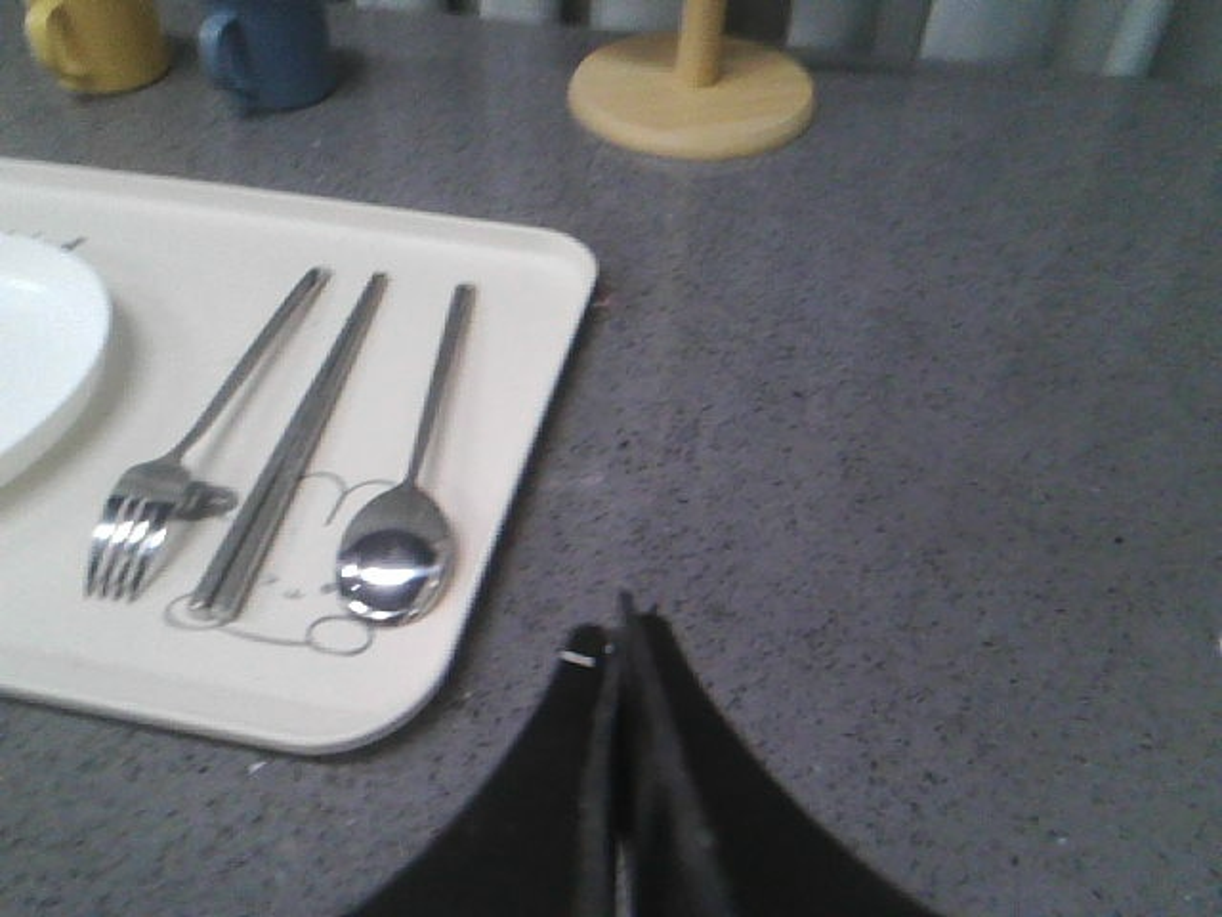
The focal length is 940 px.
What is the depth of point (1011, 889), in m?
0.243
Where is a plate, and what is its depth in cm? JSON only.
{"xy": [52, 297], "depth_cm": 40.3}
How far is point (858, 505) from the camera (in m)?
0.339
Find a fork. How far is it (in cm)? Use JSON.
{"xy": [155, 491], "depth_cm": 32.5}
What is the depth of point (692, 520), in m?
0.333
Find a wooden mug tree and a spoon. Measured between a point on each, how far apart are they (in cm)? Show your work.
Wooden mug tree: at (697, 94), depth ≈ 56.1 cm
Spoon: at (396, 545), depth ≈ 30.7 cm
Difference in the image plane ≈ 26.8 cm
Depth difference = 56.1 - 30.7 = 25.4 cm
Straight-line distance = √(difference in the image plane² + depth difference²) = √(26.8² + 25.4²) = 36.9 cm
